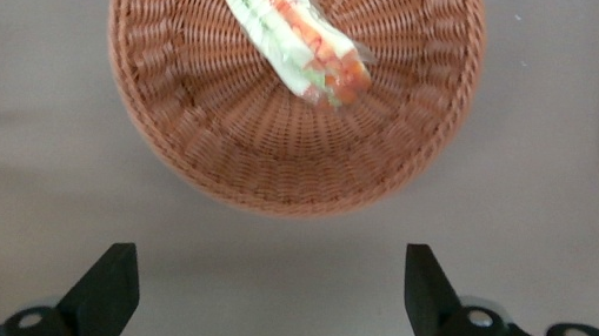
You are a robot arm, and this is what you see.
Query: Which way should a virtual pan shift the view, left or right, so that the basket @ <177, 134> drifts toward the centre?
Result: left
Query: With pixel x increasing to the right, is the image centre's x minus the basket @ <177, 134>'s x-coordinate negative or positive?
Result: positive
